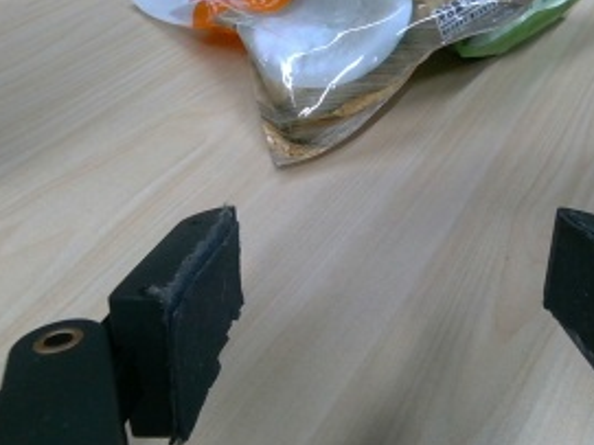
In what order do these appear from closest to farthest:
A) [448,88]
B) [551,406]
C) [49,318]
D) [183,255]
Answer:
[183,255] < [551,406] < [49,318] < [448,88]

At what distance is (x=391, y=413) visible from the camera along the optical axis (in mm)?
152

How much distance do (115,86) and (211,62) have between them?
54 millimetres

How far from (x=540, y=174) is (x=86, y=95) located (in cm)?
23.8

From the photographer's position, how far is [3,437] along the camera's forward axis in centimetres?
5.4

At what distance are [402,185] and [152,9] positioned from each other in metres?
0.21

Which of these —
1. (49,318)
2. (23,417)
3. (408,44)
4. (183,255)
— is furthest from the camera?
(408,44)

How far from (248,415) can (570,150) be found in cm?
19.0

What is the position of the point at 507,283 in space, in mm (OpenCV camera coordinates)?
(82, 24, 177)

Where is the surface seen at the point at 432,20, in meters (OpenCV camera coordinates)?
(0.065, -0.097, 0.219)

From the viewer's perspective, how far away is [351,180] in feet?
0.71

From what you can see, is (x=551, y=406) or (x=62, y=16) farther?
(x=62, y=16)

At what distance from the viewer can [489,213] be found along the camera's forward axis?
0.652ft

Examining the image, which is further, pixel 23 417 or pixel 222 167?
pixel 222 167

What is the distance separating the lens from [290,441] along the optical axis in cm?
15.0

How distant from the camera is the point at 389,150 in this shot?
0.743 ft

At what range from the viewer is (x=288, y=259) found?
192mm

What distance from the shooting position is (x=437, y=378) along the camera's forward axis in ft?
0.52

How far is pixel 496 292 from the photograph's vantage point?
17.5 centimetres

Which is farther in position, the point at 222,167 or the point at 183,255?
the point at 222,167

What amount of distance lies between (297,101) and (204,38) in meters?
0.11

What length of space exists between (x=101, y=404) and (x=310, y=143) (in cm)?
17.8

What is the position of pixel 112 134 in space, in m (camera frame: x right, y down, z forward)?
(-0.091, -0.044, 0.246)
